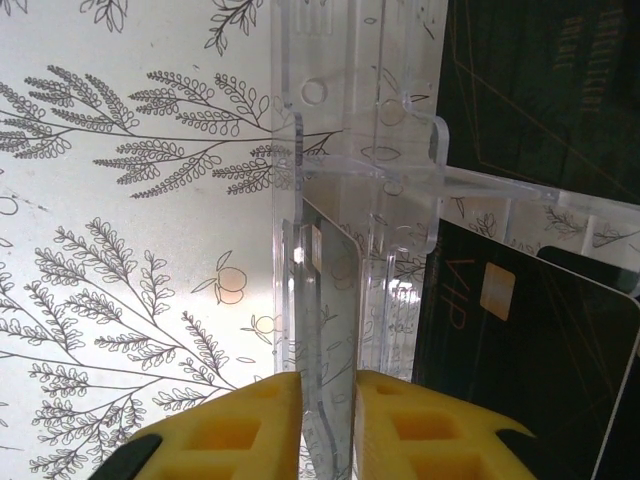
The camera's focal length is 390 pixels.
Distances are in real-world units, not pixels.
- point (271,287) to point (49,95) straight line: 3.3 inches
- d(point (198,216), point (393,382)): 3.0 inches
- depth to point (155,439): 2.5 inches
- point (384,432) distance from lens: 2.5 inches
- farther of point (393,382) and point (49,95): point (49,95)
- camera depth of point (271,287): 5.2 inches
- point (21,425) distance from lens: 5.4 inches
